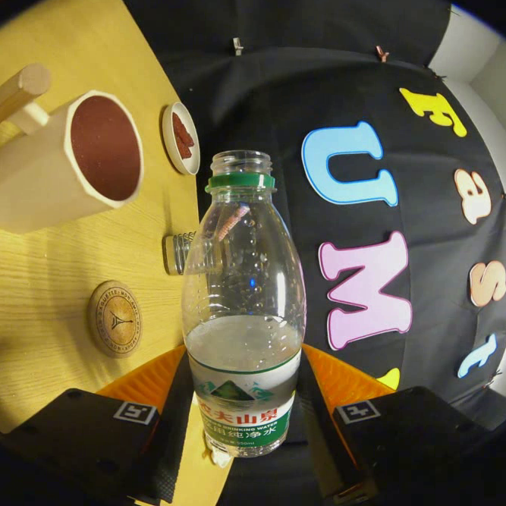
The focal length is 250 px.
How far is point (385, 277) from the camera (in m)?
0.630
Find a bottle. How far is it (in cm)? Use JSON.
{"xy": [243, 301], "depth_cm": 9.9}
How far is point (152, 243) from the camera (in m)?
0.384
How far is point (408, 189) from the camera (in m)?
0.658
